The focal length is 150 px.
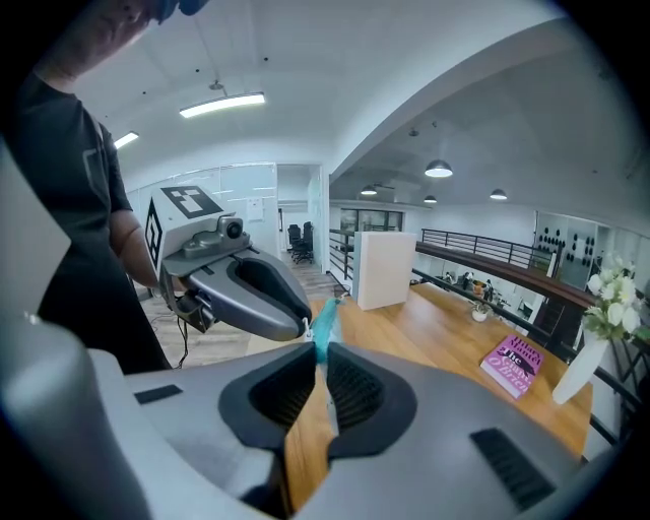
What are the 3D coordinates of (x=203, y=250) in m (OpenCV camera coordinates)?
(-0.111, -0.014, 0.119)

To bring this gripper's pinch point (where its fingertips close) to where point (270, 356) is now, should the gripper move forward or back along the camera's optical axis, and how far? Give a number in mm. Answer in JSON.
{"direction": "back", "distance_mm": 28}

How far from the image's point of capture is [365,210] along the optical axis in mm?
5304

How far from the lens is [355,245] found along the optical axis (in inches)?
25.27

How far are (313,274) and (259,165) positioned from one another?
2.490m

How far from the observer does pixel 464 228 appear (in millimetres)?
4096

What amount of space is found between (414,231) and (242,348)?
685.7cm

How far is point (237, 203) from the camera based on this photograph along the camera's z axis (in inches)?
99.98

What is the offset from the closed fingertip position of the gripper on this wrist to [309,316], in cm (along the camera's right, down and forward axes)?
(-0.6, -0.9, 2.2)

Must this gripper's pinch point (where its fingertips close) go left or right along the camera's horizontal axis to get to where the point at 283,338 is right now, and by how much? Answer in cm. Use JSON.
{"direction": "left", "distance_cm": 2.5}

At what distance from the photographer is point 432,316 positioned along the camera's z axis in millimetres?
547

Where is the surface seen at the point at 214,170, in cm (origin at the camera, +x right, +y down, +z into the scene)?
(-206.2, -179.4, 224.8)

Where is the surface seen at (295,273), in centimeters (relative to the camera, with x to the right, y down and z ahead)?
(-67.3, 19.0, 345.3)

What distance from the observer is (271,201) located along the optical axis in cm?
271.6

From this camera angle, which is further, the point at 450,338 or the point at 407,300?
the point at 407,300

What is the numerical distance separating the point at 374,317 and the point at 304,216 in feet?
15.467

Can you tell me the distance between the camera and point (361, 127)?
1475 mm

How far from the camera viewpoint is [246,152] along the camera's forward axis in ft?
7.571

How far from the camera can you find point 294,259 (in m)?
4.444

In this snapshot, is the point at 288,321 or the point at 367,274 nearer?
the point at 288,321

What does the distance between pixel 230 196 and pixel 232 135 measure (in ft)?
3.977

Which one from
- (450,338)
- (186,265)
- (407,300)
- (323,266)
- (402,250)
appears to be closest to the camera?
(186,265)

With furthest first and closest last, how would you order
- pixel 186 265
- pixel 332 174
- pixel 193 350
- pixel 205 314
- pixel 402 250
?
pixel 332 174
pixel 193 350
pixel 402 250
pixel 205 314
pixel 186 265

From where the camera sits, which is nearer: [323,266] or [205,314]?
[205,314]

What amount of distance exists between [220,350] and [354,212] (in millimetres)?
5400

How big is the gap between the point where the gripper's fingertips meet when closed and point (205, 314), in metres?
0.132

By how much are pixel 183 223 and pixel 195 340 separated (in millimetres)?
1929
